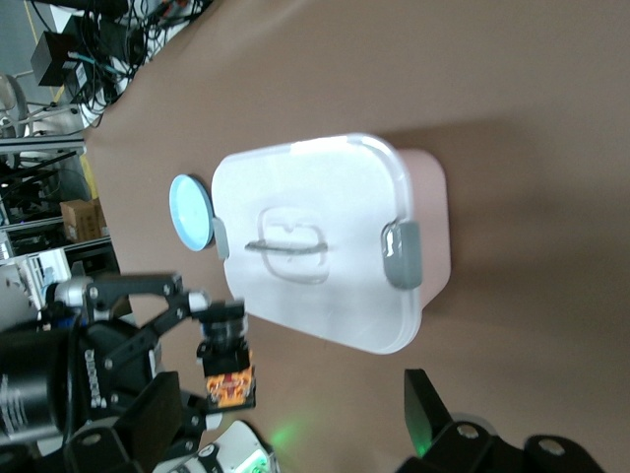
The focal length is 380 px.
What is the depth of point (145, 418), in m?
0.12
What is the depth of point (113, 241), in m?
1.41
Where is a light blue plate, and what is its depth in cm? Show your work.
Location: (189, 201)
Endpoints: (182, 175), (201, 249)
Span in pixels = √((201 - 182)² + (249 - 175)²) = 76 px
Actual span ≈ 18.3 cm
Depth = focal length × actual span / span in pixels = 380 × 18.3 / 76 = 91.5 cm
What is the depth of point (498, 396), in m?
0.49
